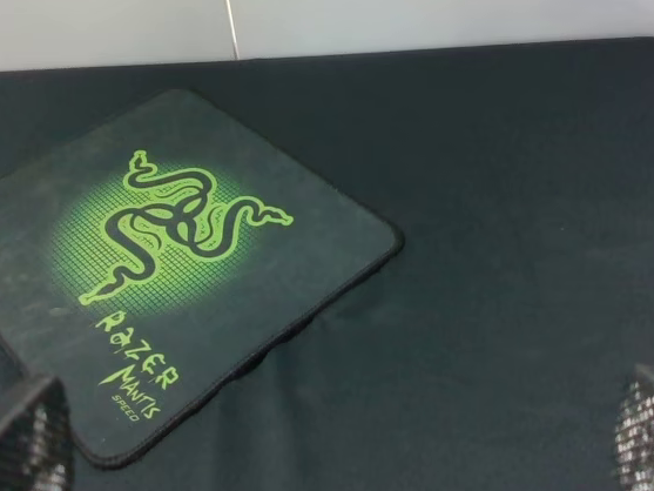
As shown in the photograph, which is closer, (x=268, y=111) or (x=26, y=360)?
(x=26, y=360)

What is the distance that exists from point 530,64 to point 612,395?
1.084 ft

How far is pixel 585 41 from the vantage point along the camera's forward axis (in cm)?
64.9

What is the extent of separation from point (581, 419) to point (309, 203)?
23.3cm

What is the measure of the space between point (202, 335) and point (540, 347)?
206mm

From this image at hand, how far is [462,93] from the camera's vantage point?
1.991ft

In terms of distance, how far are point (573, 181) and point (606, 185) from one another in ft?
0.074

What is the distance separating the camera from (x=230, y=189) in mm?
536

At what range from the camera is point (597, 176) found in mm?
528

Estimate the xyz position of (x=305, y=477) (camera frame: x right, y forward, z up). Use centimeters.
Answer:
(-1.1, 38.3, -12.4)

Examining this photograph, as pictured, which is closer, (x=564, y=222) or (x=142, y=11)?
(x=564, y=222)

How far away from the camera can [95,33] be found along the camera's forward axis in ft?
2.104

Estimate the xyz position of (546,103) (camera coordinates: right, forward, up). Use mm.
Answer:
(179, 590, 116)

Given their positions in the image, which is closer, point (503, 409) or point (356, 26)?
point (503, 409)

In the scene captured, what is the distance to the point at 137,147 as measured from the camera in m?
0.576

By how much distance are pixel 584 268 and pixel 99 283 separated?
0.320 meters

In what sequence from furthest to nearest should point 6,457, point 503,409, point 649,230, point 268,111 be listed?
point 268,111, point 649,230, point 503,409, point 6,457

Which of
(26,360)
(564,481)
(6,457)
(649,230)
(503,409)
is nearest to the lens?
(6,457)

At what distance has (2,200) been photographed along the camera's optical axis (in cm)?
54.1

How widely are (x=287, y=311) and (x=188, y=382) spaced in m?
0.075

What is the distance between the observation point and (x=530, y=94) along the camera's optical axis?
1.970 ft

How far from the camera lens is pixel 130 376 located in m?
0.429

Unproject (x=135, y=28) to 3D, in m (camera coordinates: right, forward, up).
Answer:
(-0.171, 0.638, 0.193)
